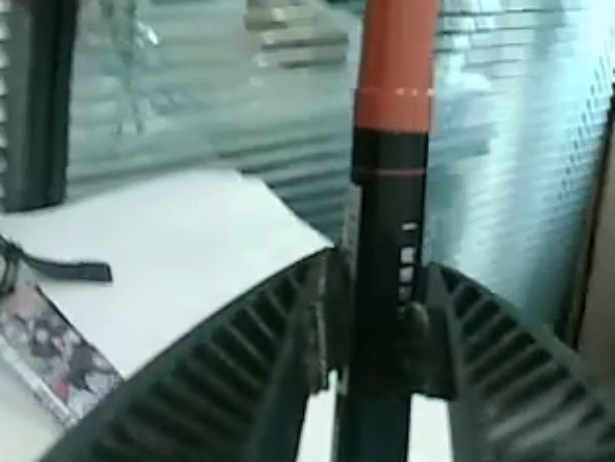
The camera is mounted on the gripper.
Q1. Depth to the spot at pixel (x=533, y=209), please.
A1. 130.7 cm.

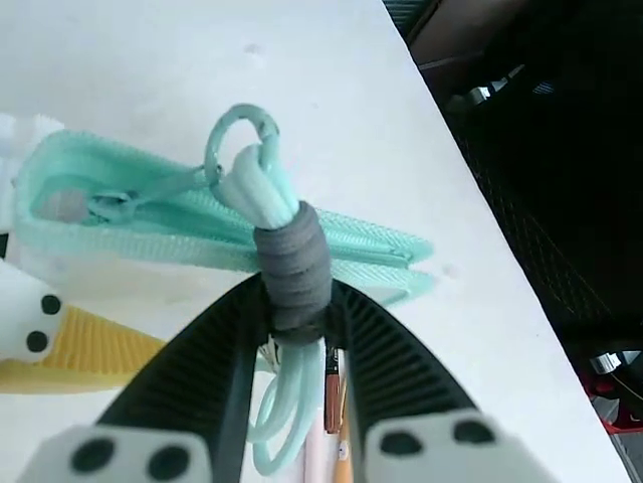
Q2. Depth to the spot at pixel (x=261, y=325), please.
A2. 12.5 cm.

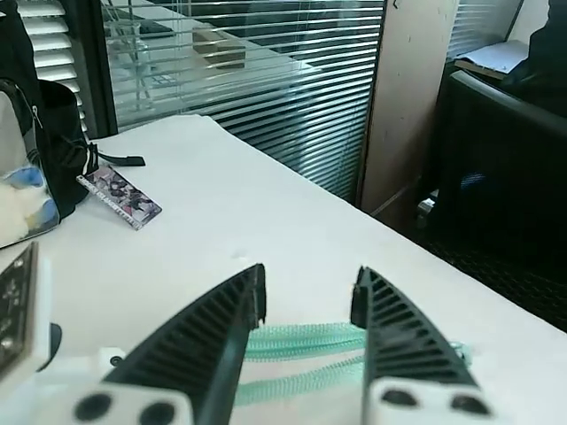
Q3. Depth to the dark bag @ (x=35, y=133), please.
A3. 42.5 cm.

